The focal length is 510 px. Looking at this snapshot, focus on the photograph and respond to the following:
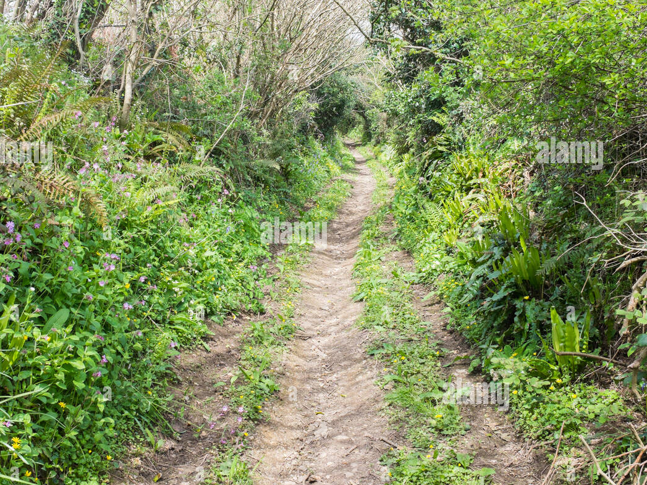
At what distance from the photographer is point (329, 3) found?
11.2 meters

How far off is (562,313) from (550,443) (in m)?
1.42

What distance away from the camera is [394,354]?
16.8ft

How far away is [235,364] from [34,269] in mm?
2074

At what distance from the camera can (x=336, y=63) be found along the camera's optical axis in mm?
14268

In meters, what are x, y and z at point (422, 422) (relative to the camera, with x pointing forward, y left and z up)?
(4.00, -0.77, -1.42)

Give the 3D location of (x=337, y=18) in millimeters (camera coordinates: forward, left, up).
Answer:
(11781, -306, 5055)

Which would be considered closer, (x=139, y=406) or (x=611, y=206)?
(x=139, y=406)

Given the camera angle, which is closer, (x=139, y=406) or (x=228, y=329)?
(x=139, y=406)

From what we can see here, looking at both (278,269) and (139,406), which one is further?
(278,269)

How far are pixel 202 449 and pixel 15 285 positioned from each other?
1.76 meters

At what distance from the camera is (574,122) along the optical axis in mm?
4633

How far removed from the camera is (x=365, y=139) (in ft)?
119

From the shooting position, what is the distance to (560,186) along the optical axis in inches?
221

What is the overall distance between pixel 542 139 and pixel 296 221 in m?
5.82

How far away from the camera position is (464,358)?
492 cm

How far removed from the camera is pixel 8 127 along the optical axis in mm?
4531

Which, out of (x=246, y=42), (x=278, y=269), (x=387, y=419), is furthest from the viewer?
(x=246, y=42)

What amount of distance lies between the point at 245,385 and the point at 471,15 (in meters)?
4.21

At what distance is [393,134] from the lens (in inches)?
754

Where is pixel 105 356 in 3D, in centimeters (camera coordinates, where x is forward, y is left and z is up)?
(336, 148, -77)

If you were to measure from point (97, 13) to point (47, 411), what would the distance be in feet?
21.1

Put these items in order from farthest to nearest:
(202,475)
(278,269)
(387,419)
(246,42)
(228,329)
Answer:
(246,42)
(278,269)
(228,329)
(387,419)
(202,475)
